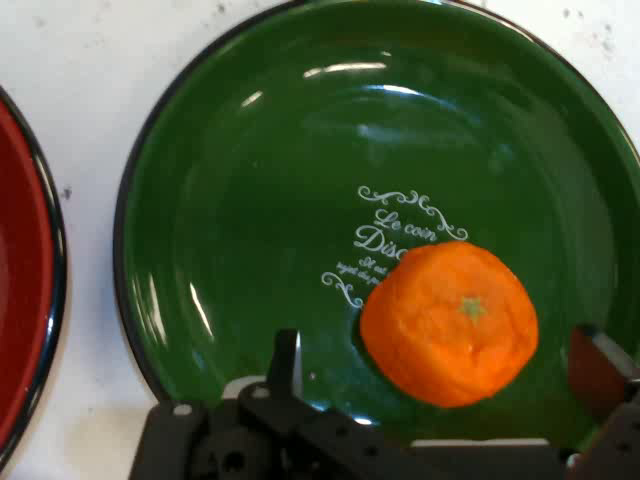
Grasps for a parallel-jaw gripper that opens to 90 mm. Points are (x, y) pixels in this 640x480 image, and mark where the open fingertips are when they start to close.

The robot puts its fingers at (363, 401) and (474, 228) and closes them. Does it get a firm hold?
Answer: Yes

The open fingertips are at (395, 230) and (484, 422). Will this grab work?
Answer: Yes

